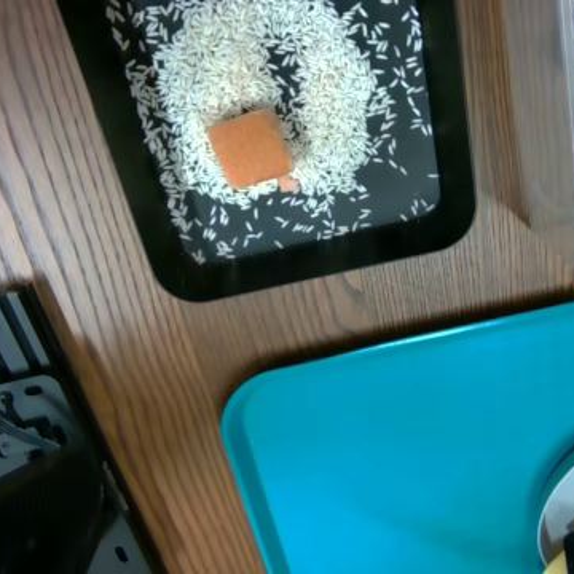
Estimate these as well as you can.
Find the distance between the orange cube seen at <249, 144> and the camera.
0.281 meters
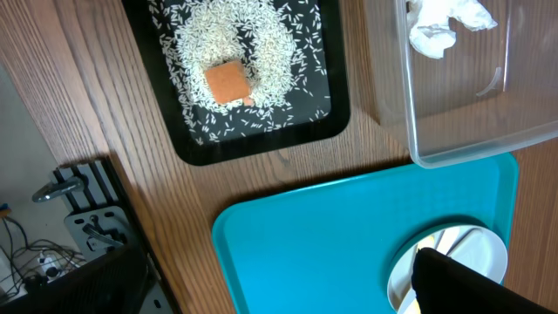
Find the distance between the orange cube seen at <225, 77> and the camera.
0.281 meters
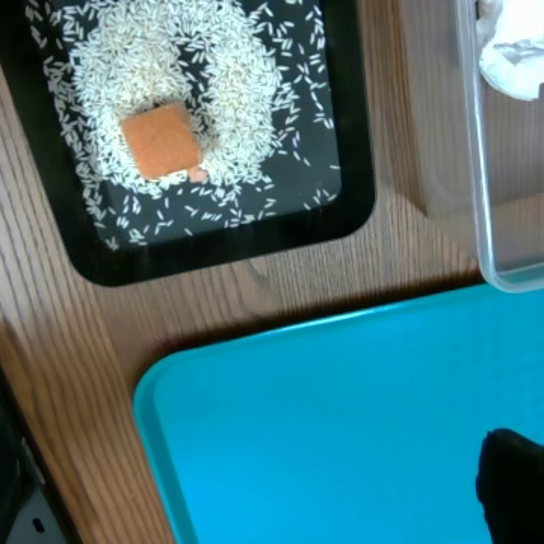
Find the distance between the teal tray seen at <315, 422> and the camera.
0.395 meters
